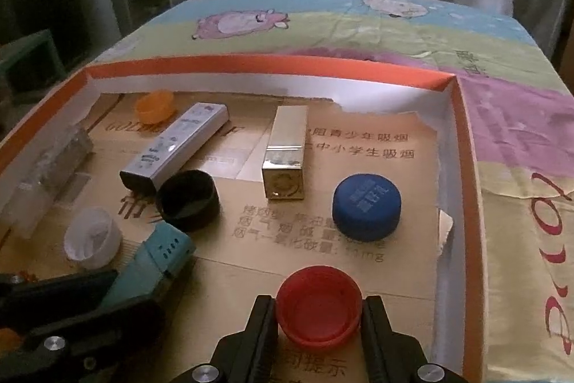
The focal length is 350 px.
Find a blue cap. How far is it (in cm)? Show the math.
Pixel: (365, 204)
Edge pixels: (332, 208), (401, 208)
Size in pixels = 401 − 332 = 69 px
True size ≈ 2.9 cm
Depth = focal length × true size / size in pixels = 350 × 2.9 / 69 = 14.7 cm
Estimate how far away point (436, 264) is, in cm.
14.5
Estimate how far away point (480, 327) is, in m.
0.097
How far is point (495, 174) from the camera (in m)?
0.186
